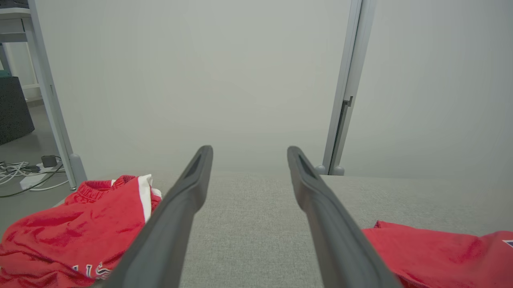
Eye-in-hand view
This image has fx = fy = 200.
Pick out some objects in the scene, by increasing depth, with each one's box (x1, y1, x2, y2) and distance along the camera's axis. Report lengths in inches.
1. red clothing: [0, 175, 161, 287], 9.1 in
2. black power adapter: [41, 155, 57, 168], 41.1 in

